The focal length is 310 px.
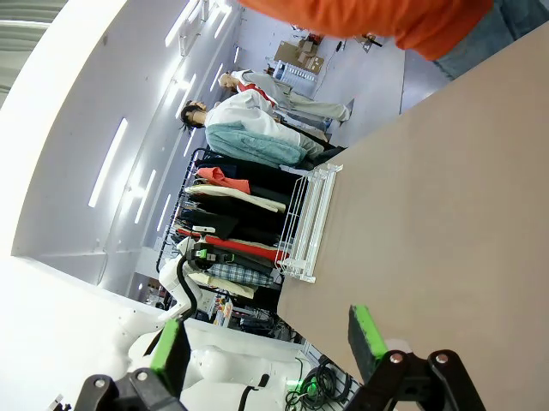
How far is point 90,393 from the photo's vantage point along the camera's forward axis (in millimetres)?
74

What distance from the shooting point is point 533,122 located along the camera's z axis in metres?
0.28

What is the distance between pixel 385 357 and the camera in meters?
0.09
